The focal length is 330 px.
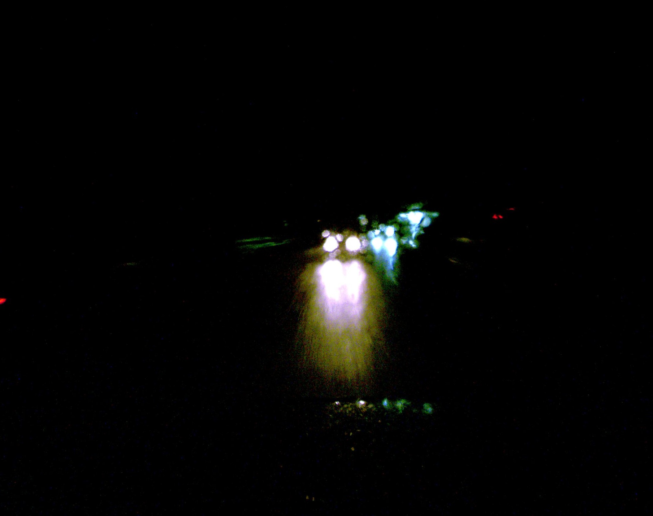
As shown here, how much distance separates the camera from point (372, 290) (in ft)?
28.5

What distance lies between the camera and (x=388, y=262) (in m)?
15.1

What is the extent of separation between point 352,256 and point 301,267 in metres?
4.99

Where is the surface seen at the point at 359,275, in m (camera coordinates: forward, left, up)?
(11.38, -1.14, -0.59)

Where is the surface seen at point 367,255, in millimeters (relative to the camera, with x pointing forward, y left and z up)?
(18711, -2273, 164)

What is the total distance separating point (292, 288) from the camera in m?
9.37

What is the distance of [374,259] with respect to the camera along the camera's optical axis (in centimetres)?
1657

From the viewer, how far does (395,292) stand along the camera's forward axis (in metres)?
8.46

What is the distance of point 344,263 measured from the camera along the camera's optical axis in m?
15.0

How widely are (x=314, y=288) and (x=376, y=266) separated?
4.85 meters

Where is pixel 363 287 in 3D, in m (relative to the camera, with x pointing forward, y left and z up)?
(9.32, -1.02, -0.80)

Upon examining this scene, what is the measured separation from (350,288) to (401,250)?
12.6m

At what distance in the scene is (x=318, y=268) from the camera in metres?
13.6

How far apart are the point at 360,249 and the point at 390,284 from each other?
889cm

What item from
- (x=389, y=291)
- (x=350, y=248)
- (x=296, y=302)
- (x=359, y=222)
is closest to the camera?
(x=296, y=302)

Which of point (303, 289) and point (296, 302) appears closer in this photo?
point (296, 302)

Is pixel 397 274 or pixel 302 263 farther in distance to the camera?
pixel 302 263

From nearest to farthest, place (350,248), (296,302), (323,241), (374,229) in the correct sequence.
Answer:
(296,302) < (350,248) < (323,241) < (374,229)

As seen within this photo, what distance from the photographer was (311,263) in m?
15.3

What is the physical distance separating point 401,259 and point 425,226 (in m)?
33.2

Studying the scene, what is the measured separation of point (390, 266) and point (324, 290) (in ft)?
18.3

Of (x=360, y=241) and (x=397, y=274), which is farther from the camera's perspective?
(x=360, y=241)

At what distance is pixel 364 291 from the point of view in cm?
862
